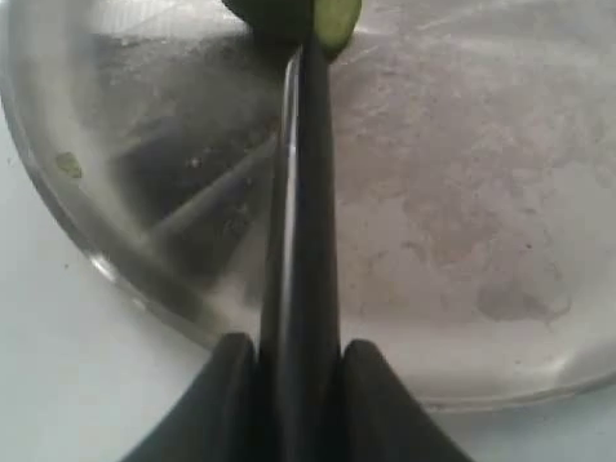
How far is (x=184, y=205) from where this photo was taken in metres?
0.187

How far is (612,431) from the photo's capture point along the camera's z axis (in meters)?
0.169

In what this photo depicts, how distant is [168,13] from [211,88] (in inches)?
1.35

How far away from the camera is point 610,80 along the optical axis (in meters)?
0.218

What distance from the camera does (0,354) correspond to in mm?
168

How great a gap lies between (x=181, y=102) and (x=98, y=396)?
0.306ft

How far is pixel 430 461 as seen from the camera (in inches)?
3.00

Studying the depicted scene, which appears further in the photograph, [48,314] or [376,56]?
[376,56]

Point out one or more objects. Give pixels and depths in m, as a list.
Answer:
- plate [513, 183]: 0.199 m
- black knife [305, 183]: 0.132 m

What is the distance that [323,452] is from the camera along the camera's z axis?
0.101 meters

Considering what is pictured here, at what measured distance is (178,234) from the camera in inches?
7.21

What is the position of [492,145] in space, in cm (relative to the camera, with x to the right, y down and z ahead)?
(5.9, -2.7, 20.5)

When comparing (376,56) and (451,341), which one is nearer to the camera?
(451,341)

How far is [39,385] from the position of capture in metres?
0.165

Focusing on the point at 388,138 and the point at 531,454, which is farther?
the point at 388,138

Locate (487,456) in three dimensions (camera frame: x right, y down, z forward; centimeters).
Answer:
(4.6, 5.8, 16.5)

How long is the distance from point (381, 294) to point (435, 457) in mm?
104

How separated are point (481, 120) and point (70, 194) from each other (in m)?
0.130
